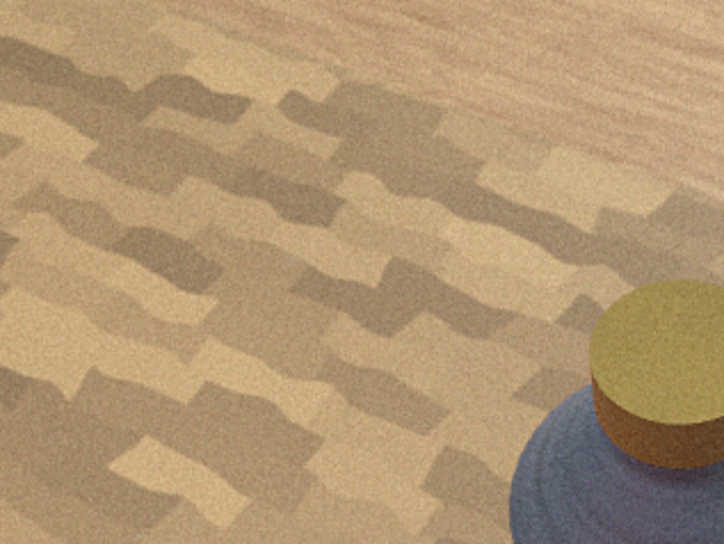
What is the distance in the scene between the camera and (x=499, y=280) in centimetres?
44.8

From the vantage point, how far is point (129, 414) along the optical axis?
440 mm

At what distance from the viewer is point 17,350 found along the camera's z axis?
467 mm

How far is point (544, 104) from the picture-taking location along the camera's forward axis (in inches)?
61.24

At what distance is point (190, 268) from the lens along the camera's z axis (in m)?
0.477

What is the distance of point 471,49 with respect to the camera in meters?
1.638

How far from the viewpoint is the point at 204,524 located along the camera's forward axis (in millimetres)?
408

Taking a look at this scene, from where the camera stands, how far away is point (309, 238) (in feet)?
1.560

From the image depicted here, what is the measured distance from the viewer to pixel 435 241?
46.4 centimetres
